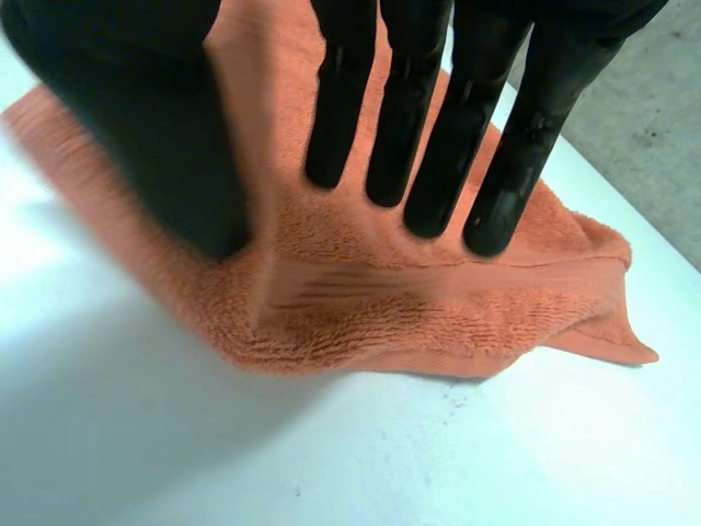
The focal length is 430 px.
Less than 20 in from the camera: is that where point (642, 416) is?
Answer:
yes
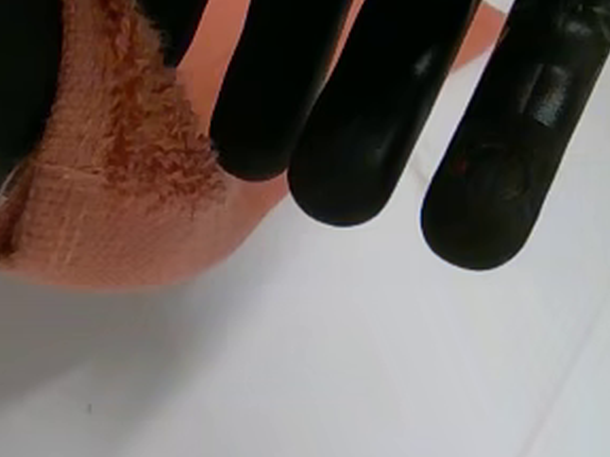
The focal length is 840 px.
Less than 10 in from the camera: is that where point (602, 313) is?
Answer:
no
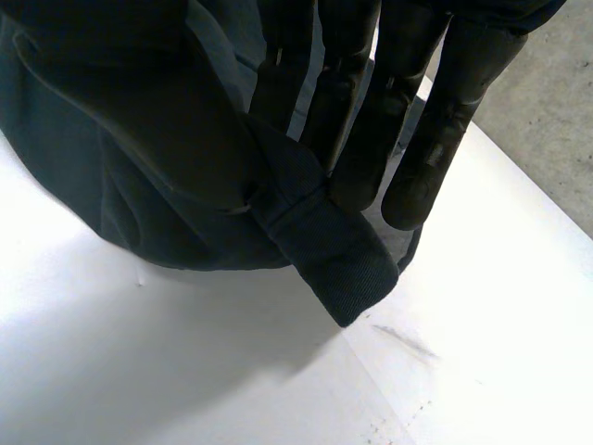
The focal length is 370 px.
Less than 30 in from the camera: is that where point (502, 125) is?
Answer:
yes
